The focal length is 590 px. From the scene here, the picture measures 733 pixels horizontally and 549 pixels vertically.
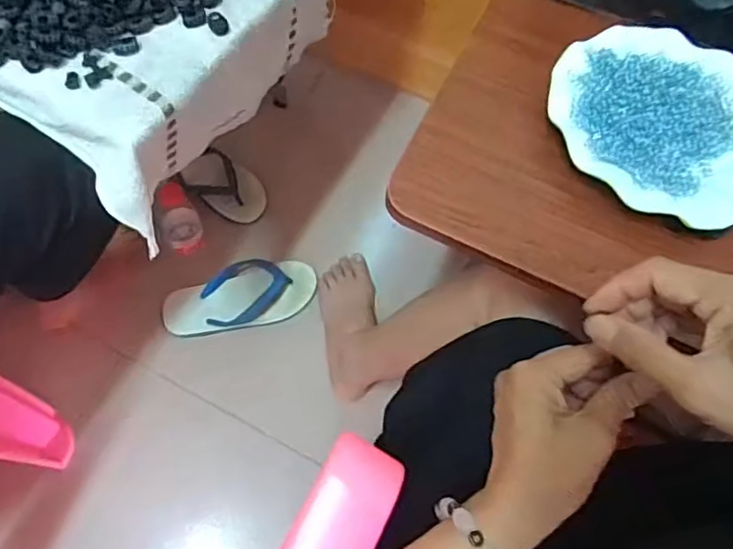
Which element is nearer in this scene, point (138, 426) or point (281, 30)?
point (281, 30)

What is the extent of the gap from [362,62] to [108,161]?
69.3cm

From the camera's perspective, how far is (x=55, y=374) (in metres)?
0.85

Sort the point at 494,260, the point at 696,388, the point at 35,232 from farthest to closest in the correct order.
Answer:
1. the point at 35,232
2. the point at 494,260
3. the point at 696,388

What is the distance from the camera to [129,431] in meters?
0.83

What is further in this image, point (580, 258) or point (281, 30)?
point (281, 30)

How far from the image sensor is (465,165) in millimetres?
437

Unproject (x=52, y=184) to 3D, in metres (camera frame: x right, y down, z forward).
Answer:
(-0.274, -0.079, 0.492)

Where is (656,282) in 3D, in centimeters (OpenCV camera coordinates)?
(15.5, 0.3, 32.5)

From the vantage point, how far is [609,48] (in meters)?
0.47

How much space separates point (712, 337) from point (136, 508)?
0.76 m

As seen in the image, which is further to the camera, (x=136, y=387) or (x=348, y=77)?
(x=348, y=77)

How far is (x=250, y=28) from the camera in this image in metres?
0.52

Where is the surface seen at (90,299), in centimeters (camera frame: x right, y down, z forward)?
(-41.5, 3.6, 87.0)

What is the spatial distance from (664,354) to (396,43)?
2.658 feet

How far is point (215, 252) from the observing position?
37.59 inches

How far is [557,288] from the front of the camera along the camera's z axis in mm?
414

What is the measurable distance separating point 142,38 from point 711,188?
46.8cm

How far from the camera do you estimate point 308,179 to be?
1.13 metres

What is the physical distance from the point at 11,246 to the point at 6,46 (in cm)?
16.9

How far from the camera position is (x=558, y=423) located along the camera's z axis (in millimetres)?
354

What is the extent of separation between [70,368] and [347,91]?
67.1 cm

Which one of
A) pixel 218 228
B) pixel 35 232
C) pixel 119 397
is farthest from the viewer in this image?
pixel 218 228
